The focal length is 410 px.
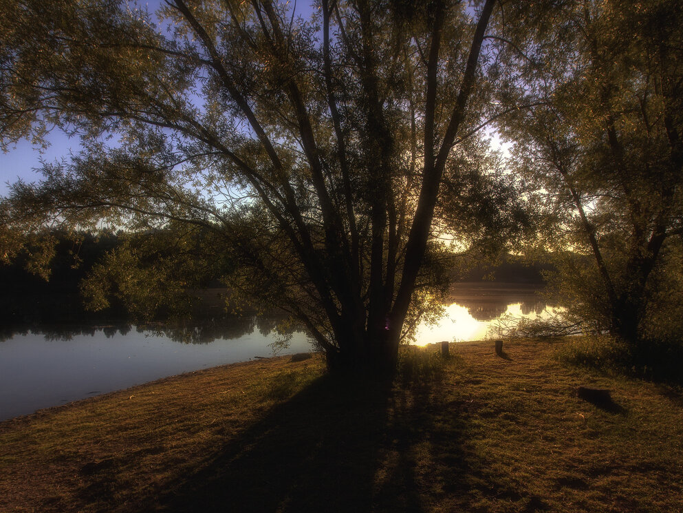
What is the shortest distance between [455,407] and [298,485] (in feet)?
10.1

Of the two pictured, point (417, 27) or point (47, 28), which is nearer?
point (47, 28)

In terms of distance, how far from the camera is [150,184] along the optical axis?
299 inches

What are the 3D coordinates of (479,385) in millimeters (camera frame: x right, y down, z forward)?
(2466, 2323, 7530)

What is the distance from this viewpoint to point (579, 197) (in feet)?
32.8

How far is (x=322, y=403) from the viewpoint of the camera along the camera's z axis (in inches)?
276

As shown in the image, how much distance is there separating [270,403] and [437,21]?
7364 mm

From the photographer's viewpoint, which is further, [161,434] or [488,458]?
[161,434]

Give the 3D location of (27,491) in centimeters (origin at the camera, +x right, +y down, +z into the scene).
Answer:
(-386, 288, 477)

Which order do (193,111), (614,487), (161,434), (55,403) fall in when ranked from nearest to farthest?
(614,487) → (161,434) → (193,111) → (55,403)

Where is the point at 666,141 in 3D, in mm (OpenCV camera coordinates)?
(6459, -2296, 8635)

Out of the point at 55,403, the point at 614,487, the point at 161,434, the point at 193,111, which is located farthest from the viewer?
the point at 55,403

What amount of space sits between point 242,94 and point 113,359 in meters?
12.7

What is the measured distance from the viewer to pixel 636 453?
483 centimetres

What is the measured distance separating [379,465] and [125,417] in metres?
5.47

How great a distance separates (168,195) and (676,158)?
31.8 feet

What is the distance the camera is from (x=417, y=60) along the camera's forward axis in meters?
9.09

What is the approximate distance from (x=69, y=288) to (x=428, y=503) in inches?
1921

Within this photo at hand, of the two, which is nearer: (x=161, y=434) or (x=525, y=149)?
(x=161, y=434)

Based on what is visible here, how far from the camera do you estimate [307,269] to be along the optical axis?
7.99 m

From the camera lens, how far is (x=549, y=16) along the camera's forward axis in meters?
8.08

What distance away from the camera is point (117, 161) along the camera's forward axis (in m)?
7.42

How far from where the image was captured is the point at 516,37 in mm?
8492
